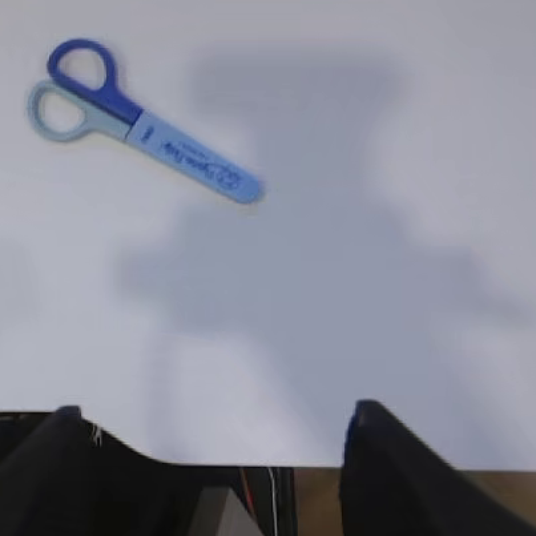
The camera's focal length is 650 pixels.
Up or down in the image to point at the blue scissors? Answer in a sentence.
Pointing the TCP at the blue scissors means moving it in the image up.
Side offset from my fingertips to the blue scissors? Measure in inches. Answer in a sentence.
The lateral move that lines the hand up with the blue scissors is 1.7 inches left.
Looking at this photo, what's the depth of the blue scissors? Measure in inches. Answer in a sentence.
From the viewpoint of this photo, the blue scissors is 12.5 inches away.
